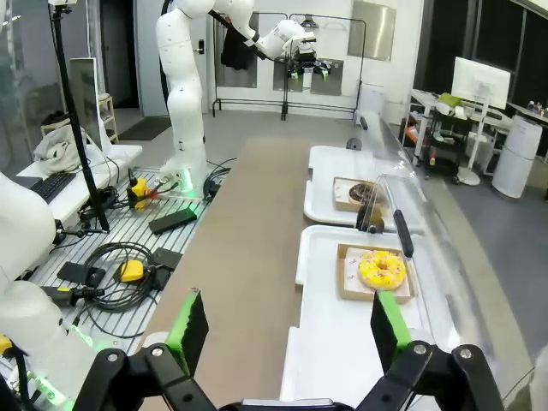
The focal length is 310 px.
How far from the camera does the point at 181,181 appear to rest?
1.08 m

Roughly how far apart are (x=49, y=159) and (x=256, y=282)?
3.647 feet

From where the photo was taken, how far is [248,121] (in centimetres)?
399.4

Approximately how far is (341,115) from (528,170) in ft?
8.73

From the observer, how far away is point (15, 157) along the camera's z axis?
2.00 meters

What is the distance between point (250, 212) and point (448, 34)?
4259 mm

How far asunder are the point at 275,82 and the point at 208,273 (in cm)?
408.1

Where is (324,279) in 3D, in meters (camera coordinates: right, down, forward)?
(0.096, 0.127, 0.578)

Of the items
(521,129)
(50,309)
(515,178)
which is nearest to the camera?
(50,309)

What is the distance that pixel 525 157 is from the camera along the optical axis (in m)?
2.38

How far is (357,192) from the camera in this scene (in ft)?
2.68

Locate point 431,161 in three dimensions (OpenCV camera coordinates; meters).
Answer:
(1.652, -0.542, 2.949)

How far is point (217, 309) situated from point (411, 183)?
0.42 meters

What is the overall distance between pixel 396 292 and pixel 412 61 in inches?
162.97

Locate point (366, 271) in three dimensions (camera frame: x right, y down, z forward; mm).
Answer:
(174, 112, 566)

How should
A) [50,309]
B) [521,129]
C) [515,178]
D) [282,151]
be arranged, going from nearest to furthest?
[50,309] < [282,151] < [521,129] < [515,178]

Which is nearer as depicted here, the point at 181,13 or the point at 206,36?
the point at 181,13

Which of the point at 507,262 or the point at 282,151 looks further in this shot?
the point at 507,262

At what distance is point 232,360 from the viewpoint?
44.0 centimetres

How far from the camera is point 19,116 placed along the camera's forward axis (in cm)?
196.8

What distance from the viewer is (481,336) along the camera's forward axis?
282 millimetres

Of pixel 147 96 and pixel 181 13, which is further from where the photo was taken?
pixel 147 96

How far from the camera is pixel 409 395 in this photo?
73 millimetres
